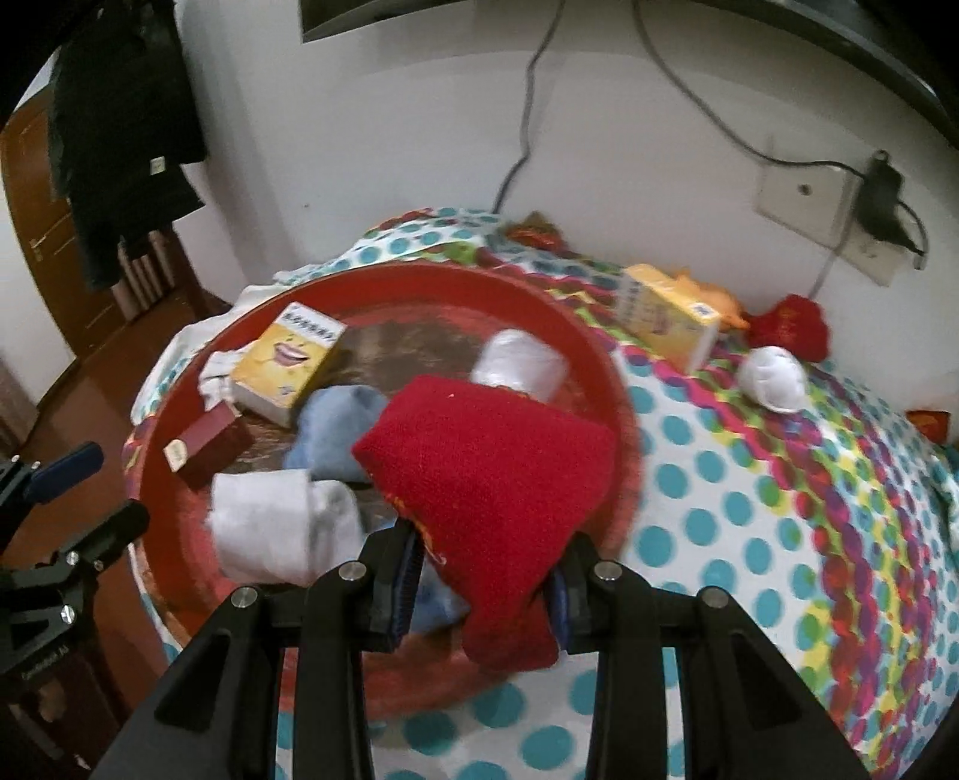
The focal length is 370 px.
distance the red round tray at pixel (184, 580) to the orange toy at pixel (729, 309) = 44 cm
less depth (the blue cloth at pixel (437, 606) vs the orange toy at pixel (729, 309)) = the blue cloth
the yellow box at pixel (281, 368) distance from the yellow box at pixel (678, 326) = 28 cm
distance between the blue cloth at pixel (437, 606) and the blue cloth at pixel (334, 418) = 10 cm
